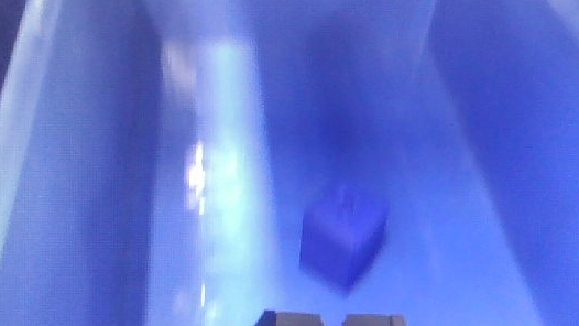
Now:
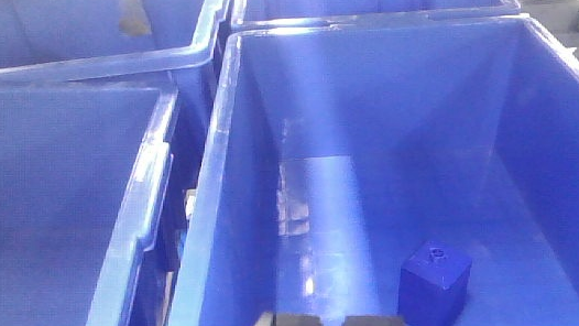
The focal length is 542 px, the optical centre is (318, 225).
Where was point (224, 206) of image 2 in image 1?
[43, 158]
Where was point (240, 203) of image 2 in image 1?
[85, 135]
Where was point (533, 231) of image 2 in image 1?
[462, 154]
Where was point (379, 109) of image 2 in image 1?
out of view
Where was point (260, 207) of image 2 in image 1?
[131, 121]
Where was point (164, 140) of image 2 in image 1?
out of view
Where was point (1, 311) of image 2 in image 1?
out of view
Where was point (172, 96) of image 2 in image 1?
out of view
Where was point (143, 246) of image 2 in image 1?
out of view
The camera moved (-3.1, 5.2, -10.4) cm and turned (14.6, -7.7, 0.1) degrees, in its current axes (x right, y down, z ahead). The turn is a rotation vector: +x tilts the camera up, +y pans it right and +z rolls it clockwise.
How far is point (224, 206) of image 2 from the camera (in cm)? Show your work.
Same point in image 1: (43, 158)
Lens distortion: small
Corrected for the turn = (43, 158) rotated by (-14.6, 7.7, -0.1) degrees = (129, 297)
Disparity in x = 129 - 224 = -95 px
Pixels from centre = 129 - 318 = -189 px
Depth = (focal length * move right - pixels from centre * move ahead) / disparity = (542 * (-3.1) - (-189) * (-10.4)) / (-95) = (-1680.2 - 1965.6) / (-95) = -3645.8 / (-95) = 38.4 cm
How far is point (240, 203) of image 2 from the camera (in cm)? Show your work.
Same point in image 1: (85, 135)
Lens distortion: small
Corrected for the turn = (85, 135) rotated by (-14.6, 7.7, -0.1) degrees = (169, 276)
Disparity in y = 276 - 203 = 73 px
Pixels from centre = 276 - 225 = 51 px
Depth = (focal length * move down - pixels from centre * move ahead) / disparity = (542 * 5.2 - 51 * (-10.4)) / 73 = (2818.4 - (-530.4)) / 73 = 3348.8 / 73 = 45.9 cm
